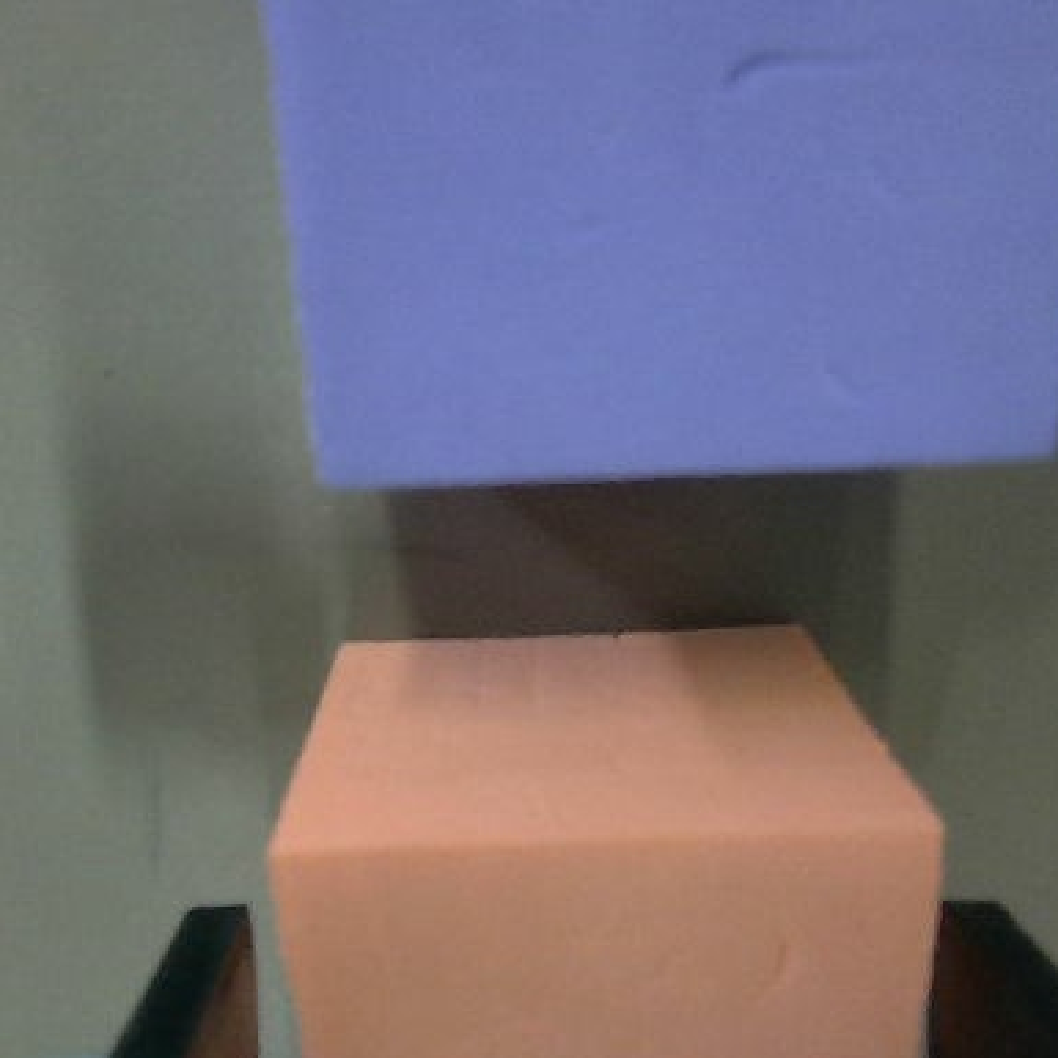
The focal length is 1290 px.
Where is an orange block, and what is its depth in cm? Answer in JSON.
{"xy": [605, 943], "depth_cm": 11.9}
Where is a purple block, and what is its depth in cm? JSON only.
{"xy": [685, 229], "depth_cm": 9.6}
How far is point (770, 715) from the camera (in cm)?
14.3
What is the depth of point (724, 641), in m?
0.167
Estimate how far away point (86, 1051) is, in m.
0.191
